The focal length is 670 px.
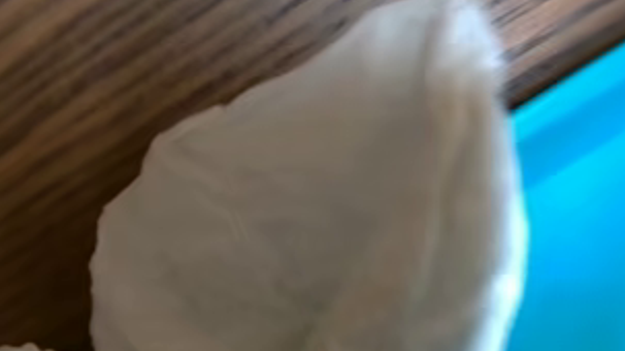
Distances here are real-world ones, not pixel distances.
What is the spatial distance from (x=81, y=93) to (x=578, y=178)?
0.264 feet

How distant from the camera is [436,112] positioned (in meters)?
0.096

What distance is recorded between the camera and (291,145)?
100 millimetres

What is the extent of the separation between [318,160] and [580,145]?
0.134 feet

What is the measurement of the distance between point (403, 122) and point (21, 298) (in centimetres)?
7.0

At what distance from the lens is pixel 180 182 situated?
0.102m

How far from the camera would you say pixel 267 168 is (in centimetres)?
10.0

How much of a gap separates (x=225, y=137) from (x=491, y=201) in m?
0.040

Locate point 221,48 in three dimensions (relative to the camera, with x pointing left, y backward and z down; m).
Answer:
(0.014, -0.107, -0.020)

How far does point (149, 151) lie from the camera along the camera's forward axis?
0.347 feet

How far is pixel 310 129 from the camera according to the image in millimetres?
101

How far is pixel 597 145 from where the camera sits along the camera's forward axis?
10.5cm

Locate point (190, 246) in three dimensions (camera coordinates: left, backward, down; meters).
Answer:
(0.018, -0.100, 0.011)

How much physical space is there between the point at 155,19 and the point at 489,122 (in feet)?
0.177

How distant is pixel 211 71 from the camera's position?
0.108 m

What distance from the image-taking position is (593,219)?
10.8cm

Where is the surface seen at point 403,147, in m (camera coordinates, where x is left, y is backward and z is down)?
(-0.013, -0.098, -0.004)
